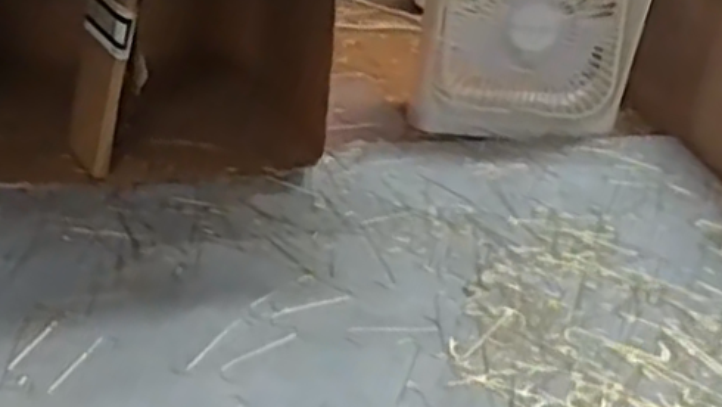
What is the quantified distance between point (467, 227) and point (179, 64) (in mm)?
344

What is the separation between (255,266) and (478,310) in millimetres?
154

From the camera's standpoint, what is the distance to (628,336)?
2.032 feet

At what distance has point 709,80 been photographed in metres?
0.839

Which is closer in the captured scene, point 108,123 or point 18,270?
point 18,270

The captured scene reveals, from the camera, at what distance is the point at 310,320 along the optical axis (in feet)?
1.941

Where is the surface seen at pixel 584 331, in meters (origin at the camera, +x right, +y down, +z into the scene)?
(0.146, 0.083, 0.619)

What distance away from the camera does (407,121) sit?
86.6 cm

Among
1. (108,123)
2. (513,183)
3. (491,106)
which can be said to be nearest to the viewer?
(108,123)

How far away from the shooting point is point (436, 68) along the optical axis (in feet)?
2.669

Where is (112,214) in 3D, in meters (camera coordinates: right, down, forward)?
(-0.187, 0.008, 0.665)

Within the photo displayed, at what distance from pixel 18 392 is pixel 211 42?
45.3cm

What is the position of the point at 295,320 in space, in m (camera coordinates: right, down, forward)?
(-0.043, 0.076, 0.589)

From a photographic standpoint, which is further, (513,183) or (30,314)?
(513,183)

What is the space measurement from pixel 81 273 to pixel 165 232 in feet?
0.238

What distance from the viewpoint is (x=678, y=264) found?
696 millimetres

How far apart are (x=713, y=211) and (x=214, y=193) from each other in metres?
0.409

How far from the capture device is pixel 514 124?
851mm

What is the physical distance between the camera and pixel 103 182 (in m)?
0.694

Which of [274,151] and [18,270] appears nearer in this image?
[18,270]

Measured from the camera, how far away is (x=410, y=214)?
2.313 feet

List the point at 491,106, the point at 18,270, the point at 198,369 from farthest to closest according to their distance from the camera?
the point at 491,106 → the point at 18,270 → the point at 198,369

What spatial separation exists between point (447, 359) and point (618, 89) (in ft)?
1.243
